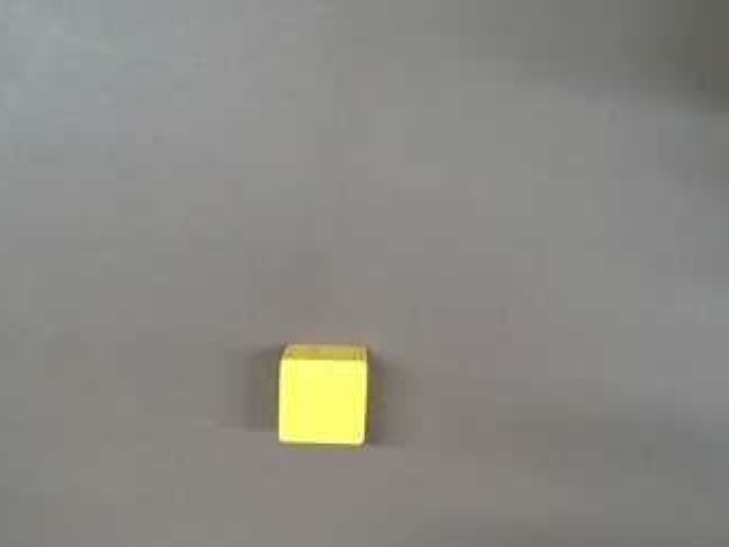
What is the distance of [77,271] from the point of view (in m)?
0.530

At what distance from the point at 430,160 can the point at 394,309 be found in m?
0.090

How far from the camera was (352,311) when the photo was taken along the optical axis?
0.532 m

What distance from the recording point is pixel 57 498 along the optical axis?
21.45 inches

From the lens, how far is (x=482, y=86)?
0.518m

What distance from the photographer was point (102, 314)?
533 millimetres

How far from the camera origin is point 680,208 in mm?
523

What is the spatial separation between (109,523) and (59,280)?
160 millimetres

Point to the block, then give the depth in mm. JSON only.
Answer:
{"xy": [325, 395], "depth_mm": 487}

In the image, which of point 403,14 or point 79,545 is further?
point 79,545

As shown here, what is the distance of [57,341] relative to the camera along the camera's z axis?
53.5 cm

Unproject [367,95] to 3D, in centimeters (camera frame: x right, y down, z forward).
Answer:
(0.1, -10.2, 51.9)

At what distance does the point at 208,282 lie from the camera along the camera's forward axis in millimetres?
531

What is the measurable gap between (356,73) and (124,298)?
7.62 inches

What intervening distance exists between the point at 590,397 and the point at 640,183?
130mm

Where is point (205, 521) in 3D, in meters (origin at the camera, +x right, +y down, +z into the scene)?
(-0.103, 0.160, 0.546)
